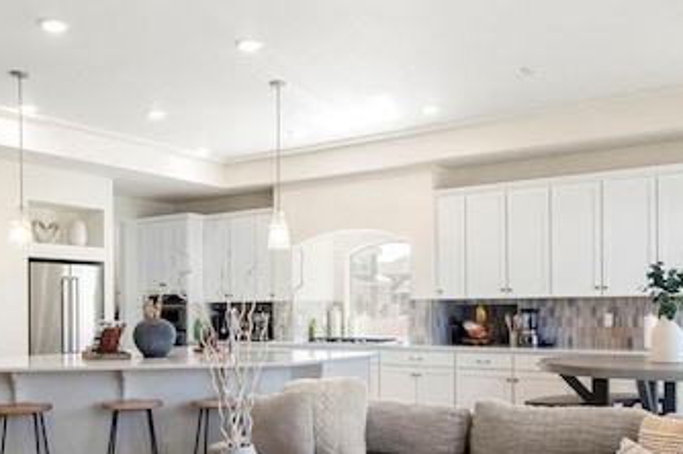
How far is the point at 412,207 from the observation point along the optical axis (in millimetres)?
7152

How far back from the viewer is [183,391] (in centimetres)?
504

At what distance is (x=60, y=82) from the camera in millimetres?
5351

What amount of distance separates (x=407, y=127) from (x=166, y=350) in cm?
299

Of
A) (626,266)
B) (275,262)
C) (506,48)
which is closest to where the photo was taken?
(506,48)

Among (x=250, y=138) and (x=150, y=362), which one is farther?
(x=250, y=138)

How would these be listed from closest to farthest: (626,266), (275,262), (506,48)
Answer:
(506,48), (626,266), (275,262)

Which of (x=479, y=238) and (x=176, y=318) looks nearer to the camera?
(x=479, y=238)

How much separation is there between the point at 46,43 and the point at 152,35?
0.70m

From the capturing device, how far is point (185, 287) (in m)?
8.34

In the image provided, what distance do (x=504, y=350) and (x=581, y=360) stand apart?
1.52 meters

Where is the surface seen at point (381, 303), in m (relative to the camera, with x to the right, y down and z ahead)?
(0.43, 0.85, 7.90)

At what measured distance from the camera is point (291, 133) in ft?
22.6

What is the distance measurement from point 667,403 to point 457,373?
202 cm

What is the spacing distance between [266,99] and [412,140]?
67.9 inches

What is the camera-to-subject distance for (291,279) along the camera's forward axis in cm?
803

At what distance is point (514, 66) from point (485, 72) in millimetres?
208

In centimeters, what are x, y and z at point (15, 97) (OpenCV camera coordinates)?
(-253, -99, 564)

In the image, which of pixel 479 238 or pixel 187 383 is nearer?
pixel 187 383

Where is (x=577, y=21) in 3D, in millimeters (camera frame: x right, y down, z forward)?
(1360, -1171, 4383)

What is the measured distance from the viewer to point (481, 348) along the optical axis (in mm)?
6365

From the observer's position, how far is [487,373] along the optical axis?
20.6 feet

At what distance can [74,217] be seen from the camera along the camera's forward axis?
765 centimetres
